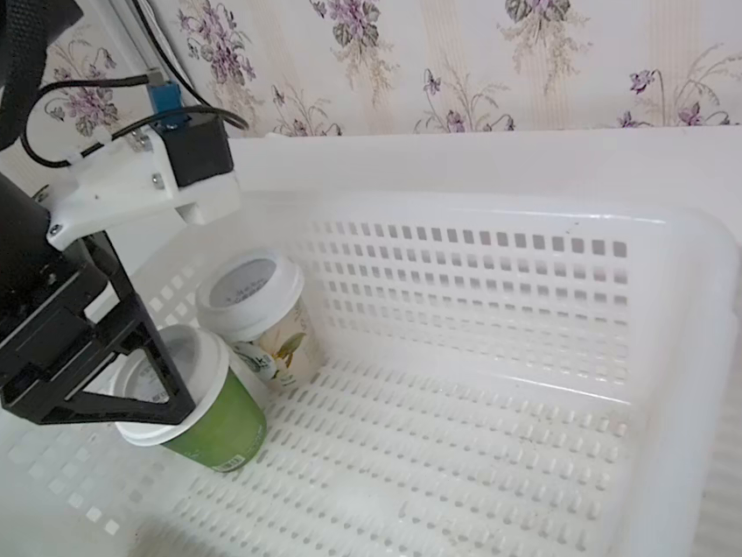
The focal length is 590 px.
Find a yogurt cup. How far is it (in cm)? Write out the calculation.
Pixel: (252, 308)
Opposite edges: (220, 268), (322, 361)
Apparent size = √((322 − 220)² + (361 − 268)²) = 138 px
Actual size ≈ 9.3 cm
Depth = focal length × actual size / apparent size = 590 × 9.3 / 138 = 39.8 cm
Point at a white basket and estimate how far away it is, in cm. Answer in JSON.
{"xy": [456, 520], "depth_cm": 31.8}
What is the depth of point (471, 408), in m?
0.36
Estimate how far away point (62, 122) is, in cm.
72.8
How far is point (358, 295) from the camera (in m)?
0.41
